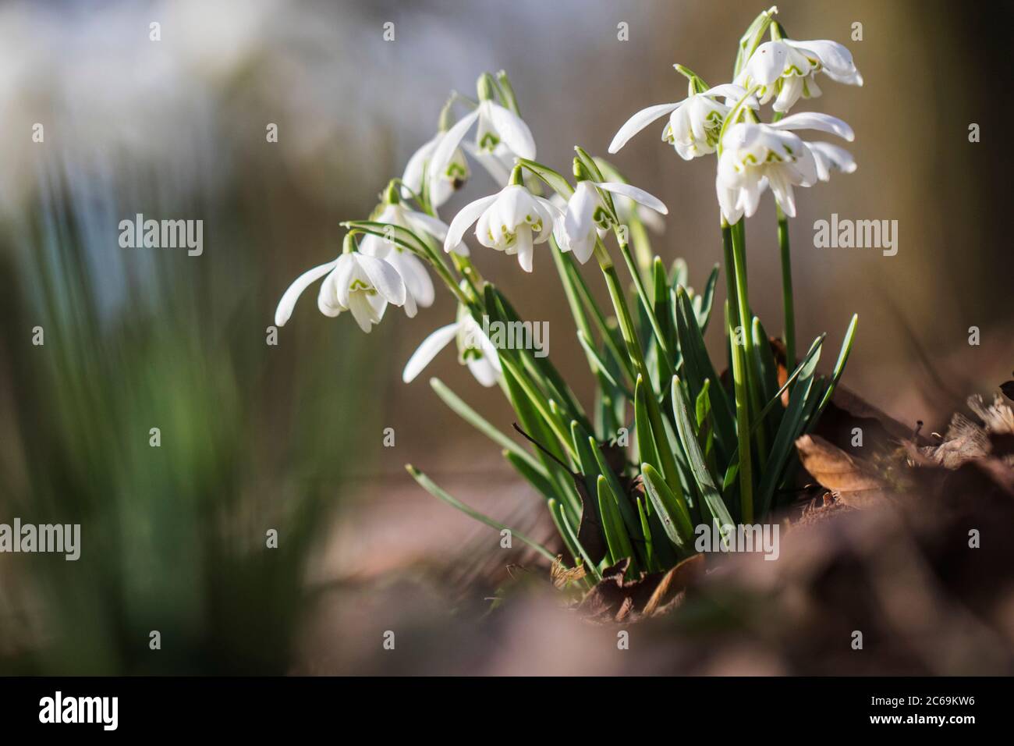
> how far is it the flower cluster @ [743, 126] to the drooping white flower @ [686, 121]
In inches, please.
About 1 inch
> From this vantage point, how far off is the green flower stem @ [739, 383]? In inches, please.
About 10 inches
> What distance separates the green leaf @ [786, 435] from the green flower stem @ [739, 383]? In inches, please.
About 1 inch
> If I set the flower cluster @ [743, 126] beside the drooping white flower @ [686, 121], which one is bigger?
The flower cluster
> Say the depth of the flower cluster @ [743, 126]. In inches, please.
About 8 inches
